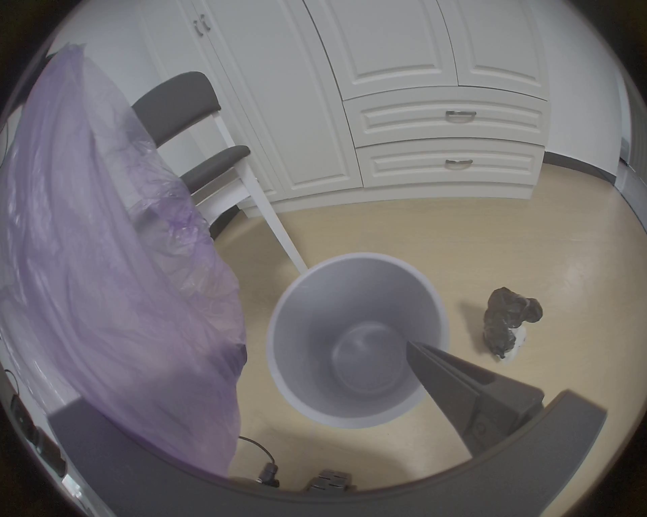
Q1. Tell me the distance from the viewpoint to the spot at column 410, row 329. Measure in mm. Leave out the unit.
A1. 269

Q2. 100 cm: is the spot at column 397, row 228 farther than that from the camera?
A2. Nope

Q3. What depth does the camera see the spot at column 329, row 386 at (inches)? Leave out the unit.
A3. 10.8

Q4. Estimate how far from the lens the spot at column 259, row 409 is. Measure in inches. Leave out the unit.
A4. 13.5

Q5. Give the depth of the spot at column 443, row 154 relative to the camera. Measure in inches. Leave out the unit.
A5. 20.0

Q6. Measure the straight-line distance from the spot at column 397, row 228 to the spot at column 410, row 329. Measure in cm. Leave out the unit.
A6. 43.5

